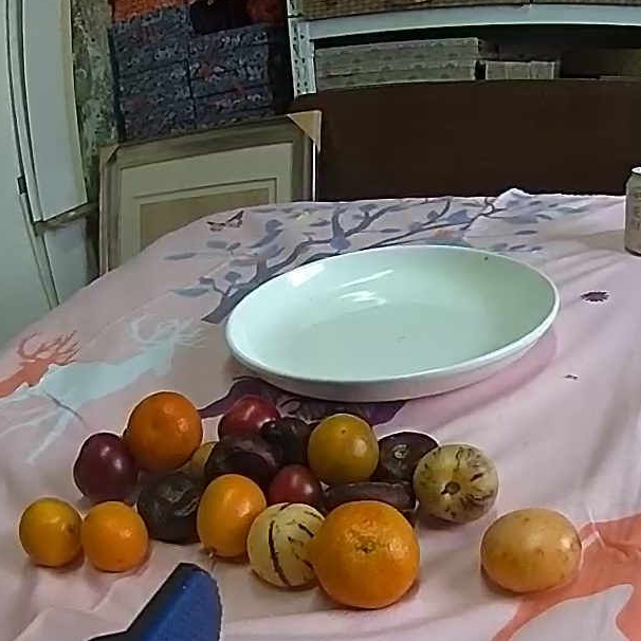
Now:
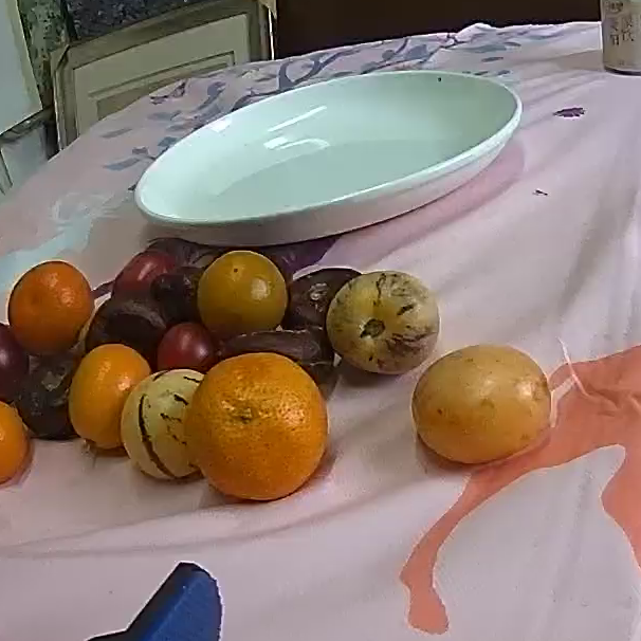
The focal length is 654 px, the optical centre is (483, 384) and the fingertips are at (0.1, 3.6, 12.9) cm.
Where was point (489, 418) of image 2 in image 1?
[540, 562]
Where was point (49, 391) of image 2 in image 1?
[170, 503]
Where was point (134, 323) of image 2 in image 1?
[252, 459]
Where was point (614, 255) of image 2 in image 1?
[628, 438]
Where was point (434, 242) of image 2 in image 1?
[485, 415]
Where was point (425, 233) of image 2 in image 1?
[478, 406]
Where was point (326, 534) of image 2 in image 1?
[417, 636]
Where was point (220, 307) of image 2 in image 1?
[329, 458]
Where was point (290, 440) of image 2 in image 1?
[397, 567]
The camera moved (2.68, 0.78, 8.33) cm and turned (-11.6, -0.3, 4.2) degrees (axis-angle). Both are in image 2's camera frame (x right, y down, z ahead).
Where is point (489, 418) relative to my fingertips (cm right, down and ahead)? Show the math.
In image 1: (540, 562)
Lens distortion: small
Corrected for the turn = (540, 562) rotated by (11.6, 0.3, -4.2) degrees = (549, 421)
Parallax in x = 549 - 489 = 60 px
Pixels from centre = 549 - 483 = 66 px
Depth = (focal length * move right - pixels from centre * move ahead) / parallax = (654 * 2.68 - 66 * 8.33) / 60 = (1752.72 - 549.78) / 60 = 1202.94 / 60 = 20.0 cm
Right of the camera = (x - centre x) * depth / focal length = (489 - 483) * 20.0 / 654 = 0.2 cm
Down from the camera = (y - centre y) * depth / focal length = (418 - 384) * 20.0 / 654 = 1.0 cm
From the fingertips = (right, down, depth) - fingertips = (0.2, 1.0, 20.0) - (0.1, 3.6, 12.9) = (0.1, -2.6, 7.1) cm
Between the fingers? no
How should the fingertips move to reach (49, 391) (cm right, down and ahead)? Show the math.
In image 1: (170, 503)
Lens distortion: too large to triangulate
Depth: about 23.6 cm
Right of the camera: about -18.7 cm
Down from the camera: about 0.3 cm
From the fingertips = (right, down, depth) - fingertips = (-18.7, 0.3, 23.6) - (0.1, 3.6, 12.9) = (-18.8, -3.3, 10.7) cm
Between the fingers? no
